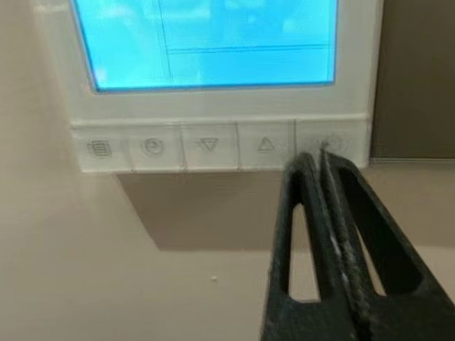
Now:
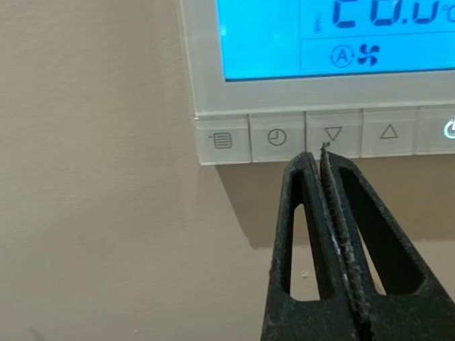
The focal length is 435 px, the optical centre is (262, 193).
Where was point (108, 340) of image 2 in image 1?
[29, 334]
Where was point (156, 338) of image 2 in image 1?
[75, 333]
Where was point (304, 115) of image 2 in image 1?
[179, 126]
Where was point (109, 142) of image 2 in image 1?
[4, 144]
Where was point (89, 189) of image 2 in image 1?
out of view
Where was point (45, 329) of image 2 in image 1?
out of view
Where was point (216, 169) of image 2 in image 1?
[114, 173]
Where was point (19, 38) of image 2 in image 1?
out of view
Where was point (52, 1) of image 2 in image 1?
out of view
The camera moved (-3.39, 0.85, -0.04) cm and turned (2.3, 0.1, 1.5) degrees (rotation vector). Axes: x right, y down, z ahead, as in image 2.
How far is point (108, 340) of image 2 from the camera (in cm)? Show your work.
Match in image 1: (29, 334)
Lens distortion: small
Corrected for the turn = (29, 334) rotated by (-2.3, -0.1, -1.5) degrees = (29, 360)
Shift in x = 29 - 108 = -79 px
Pixels from centre = 29 - 262 = -233 px
Depth = (focal length * move right - pixels from centre * move ahead) / shift = (435 * (-3.39) - (-233) * (-0.04)) / (-79) = (-1474.65 - 9.32) / (-79) = -1483.97 / (-79) = 18.8 cm
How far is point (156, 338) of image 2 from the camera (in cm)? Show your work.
Match in image 1: (75, 333)
Lens distortion: small
Corrected for the turn = (75, 333) rotated by (-2.3, -0.1, -1.5) degrees = (75, 358)
Shift in x = 75 - 156 = -81 px
Pixels from centre = 75 - 262 = -187 px
Depth = (focal length * move right - pixels from centre * move ahead) / shift = (435 * (-3.39) - (-187) * (-0.04)) / (-81) = (-1474.65 - 7.48) / (-81) = -1482.13 / (-81) = 18.3 cm
